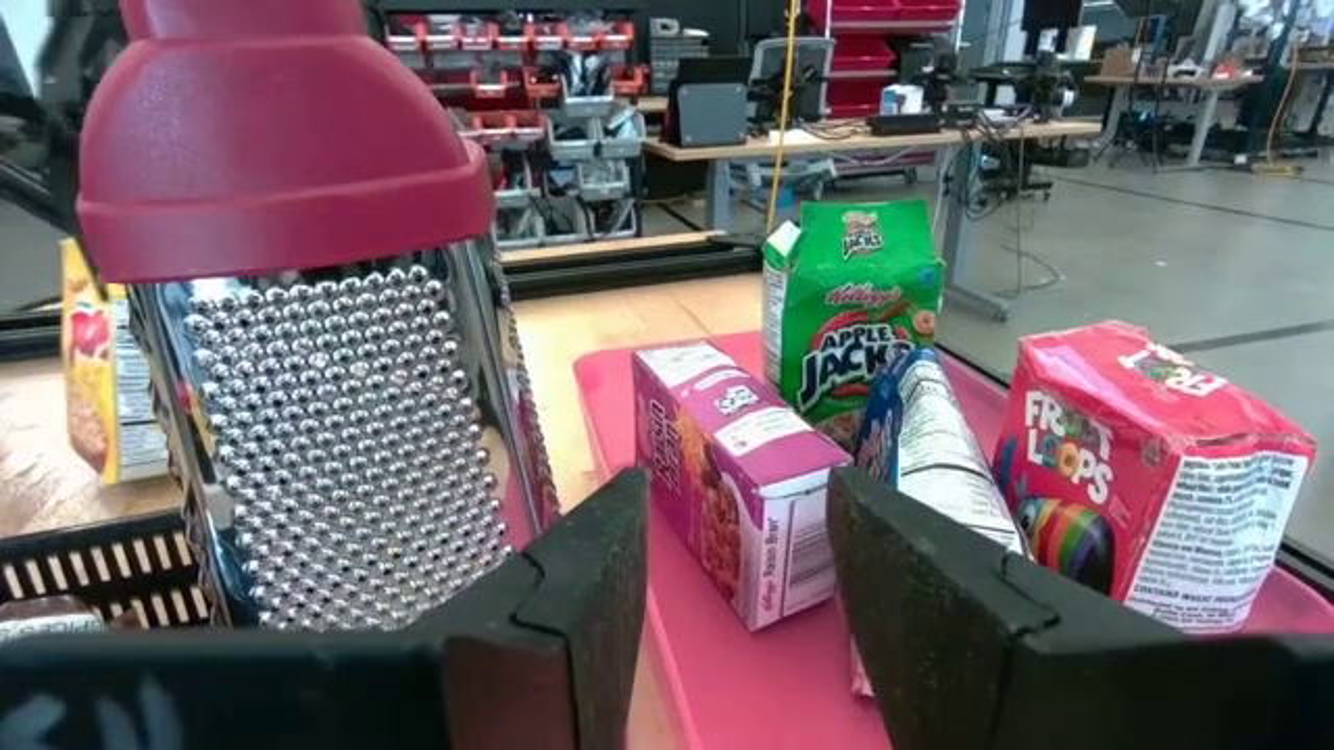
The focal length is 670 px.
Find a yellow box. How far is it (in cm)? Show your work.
Pixel: (117, 438)
Edges: (69, 239), (127, 480)
Apparent size = √((127 - 69)² + (480 - 239)²) = 248 px
Physical size ≈ 13.3 cm
Distance = focal length · physical size / apparent size = 670 · 13.3 / 248 = 35.9 cm
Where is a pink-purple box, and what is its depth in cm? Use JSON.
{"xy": [738, 459], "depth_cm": 24.5}
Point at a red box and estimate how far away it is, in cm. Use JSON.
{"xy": [1151, 465], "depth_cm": 17.4}
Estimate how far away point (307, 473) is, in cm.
14.9
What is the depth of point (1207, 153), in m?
5.299
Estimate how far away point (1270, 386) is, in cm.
212.0
